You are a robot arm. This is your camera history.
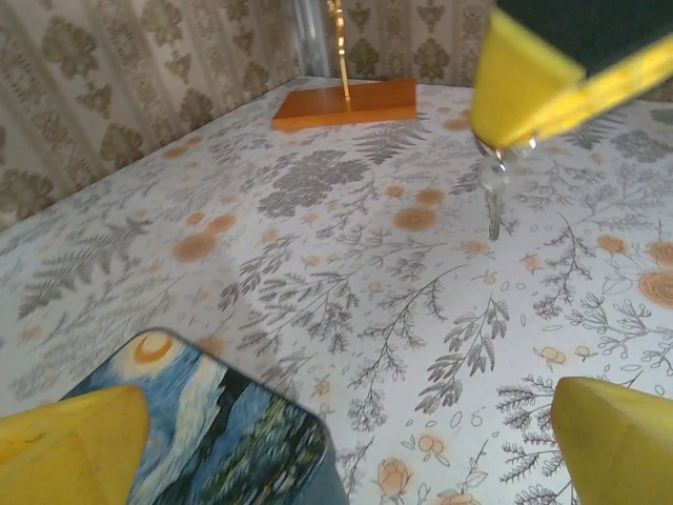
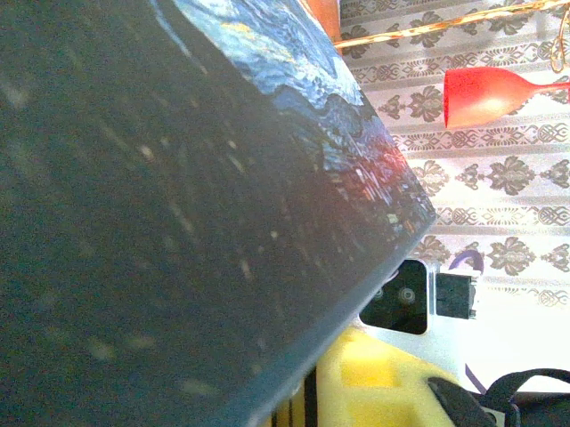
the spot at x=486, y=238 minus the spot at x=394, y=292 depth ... 420 millimetres.
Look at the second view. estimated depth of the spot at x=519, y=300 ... 596 millimetres.
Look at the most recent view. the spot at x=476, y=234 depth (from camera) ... 620 millimetres.
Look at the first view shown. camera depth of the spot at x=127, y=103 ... 591 millimetres.
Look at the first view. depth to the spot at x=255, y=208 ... 452 millimetres.
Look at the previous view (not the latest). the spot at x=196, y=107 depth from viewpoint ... 678 millimetres.
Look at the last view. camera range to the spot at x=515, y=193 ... 600 millimetres.
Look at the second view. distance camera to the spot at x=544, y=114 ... 585 millimetres.
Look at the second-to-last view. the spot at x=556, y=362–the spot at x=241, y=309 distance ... 230 millimetres.
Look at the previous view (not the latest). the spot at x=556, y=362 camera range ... 254 millimetres.
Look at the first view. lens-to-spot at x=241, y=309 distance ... 332 millimetres.
